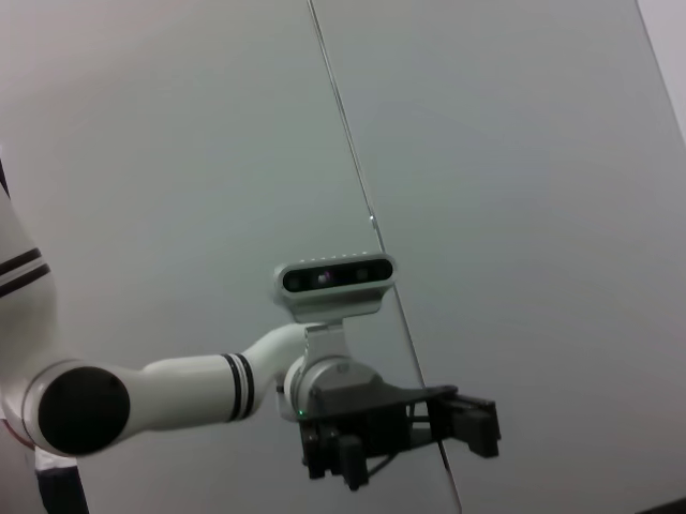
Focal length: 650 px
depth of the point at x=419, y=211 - 76 centimeters
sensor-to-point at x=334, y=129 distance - 76 centimeters
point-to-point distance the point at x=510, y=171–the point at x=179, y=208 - 39 centimeters
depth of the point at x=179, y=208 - 74 centimeters
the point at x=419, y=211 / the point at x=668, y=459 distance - 41 centimeters
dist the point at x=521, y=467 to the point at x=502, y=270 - 22 centimeters
